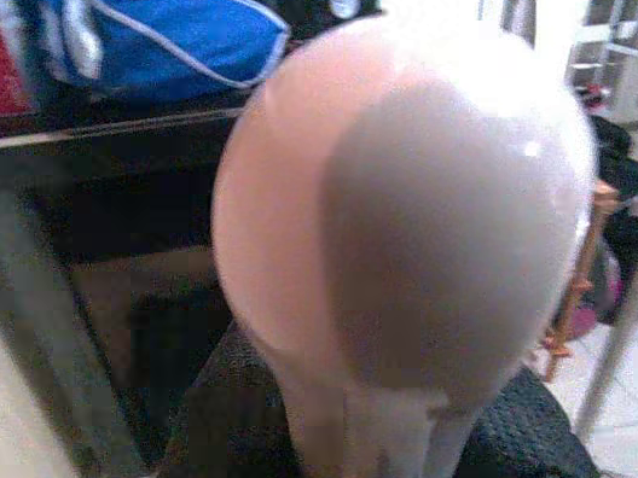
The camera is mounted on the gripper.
Could you figure out which of the rounded pink knob at (402, 203) and pixel (94, 66) is farther away? -> pixel (94, 66)
what is distance of pixel (415, 326) to the camera
(in cm) Round it. Don't use digits. -> five centimetres
What depth does the camera see pixel (68, 87) at? (in cm) Round it. Don't use digits. -> sixty-four centimetres
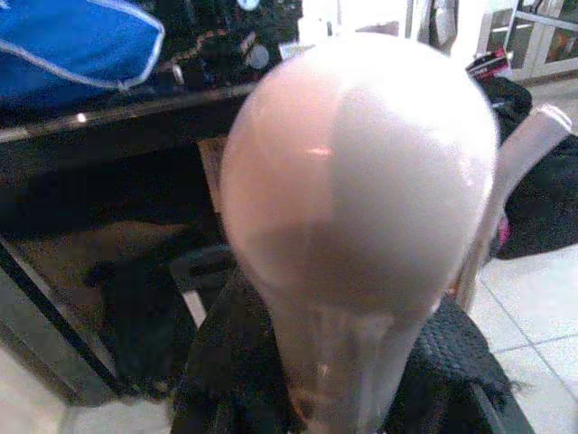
Could you figure out which of pixel (545, 335) and the rounded pale knob at (356, 180) is farther away? -> pixel (545, 335)
what is distance of pixel (17, 174) to the camera
(in cm) Round it. Don't use digits. -> fifty-one centimetres
What depth does the camera see pixel (62, 97) at? (in cm) Round it. Don't use digits. -> forty-nine centimetres
